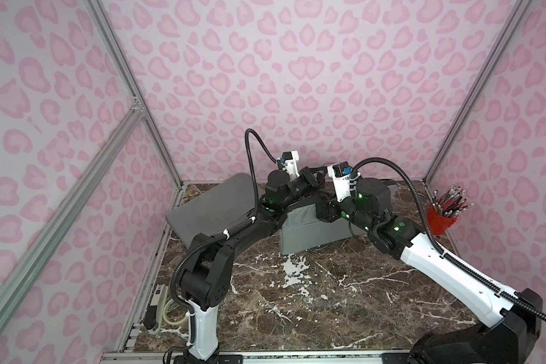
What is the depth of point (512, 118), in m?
0.81
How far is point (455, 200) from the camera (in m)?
0.95
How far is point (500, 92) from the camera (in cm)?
85.2
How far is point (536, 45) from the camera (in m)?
0.73
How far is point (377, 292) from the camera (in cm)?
89.6
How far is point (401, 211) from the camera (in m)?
1.12
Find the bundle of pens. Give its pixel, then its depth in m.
(453, 194), 0.934 m
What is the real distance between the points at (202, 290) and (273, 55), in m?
0.76
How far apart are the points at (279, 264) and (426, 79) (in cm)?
84.1
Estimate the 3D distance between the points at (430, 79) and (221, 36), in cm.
71.9
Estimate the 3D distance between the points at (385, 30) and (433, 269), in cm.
73.3
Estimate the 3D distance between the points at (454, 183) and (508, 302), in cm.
79.9
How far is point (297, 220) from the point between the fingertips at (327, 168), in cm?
19.1
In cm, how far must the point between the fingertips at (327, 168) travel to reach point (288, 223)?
21.4
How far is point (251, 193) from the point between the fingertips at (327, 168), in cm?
26.9
